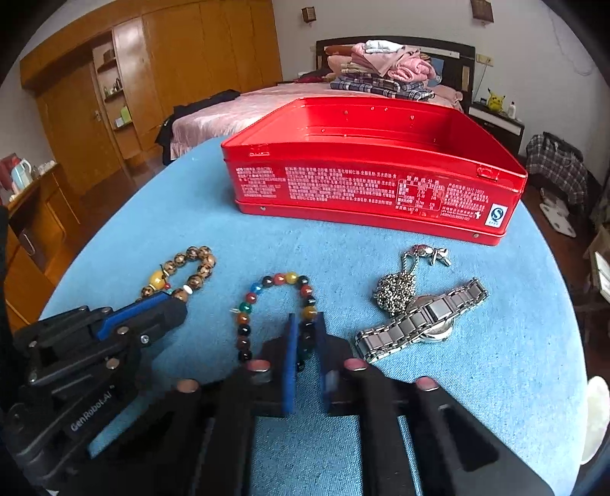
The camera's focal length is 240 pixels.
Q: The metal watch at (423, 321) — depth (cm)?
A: about 11 centimeters
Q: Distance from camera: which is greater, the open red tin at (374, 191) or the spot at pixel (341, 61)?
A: the spot at pixel (341, 61)
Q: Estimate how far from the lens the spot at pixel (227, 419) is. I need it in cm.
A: about 5 centimeters
